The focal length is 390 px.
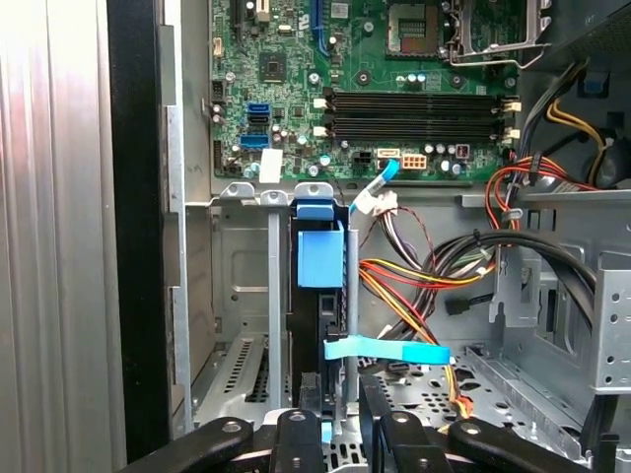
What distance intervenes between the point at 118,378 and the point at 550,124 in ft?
1.421

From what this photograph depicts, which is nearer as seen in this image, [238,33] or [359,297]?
[238,33]

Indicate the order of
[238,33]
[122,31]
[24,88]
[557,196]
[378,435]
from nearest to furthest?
1. [378,435]
2. [122,31]
3. [557,196]
4. [238,33]
5. [24,88]

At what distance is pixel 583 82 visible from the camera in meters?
0.321

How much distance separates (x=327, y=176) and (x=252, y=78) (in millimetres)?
96

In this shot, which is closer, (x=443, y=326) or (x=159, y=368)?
(x=159, y=368)

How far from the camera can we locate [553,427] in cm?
21.5

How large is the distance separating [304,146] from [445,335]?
0.205m

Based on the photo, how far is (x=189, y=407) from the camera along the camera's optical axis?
0.568 feet

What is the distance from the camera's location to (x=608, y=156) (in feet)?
1.061

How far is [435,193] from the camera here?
0.327 m

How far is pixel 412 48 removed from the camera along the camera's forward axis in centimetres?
30.4

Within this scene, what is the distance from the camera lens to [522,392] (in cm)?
26.7

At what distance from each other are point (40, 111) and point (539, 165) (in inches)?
15.60

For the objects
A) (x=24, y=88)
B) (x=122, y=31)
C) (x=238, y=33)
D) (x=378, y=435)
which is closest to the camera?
(x=378, y=435)

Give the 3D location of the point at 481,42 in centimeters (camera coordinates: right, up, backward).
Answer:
(13.0, 15.6, -30.2)

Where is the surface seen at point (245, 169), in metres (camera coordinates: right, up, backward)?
(-0.056, 0.057, -0.310)

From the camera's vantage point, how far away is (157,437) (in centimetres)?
16.7

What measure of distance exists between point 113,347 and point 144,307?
22.1 centimetres

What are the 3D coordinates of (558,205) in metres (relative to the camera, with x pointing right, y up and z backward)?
(0.163, 0.024, -0.259)

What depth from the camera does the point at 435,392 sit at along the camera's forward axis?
270 mm

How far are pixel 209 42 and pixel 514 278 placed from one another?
0.952 ft

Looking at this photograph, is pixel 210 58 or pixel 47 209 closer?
pixel 210 58
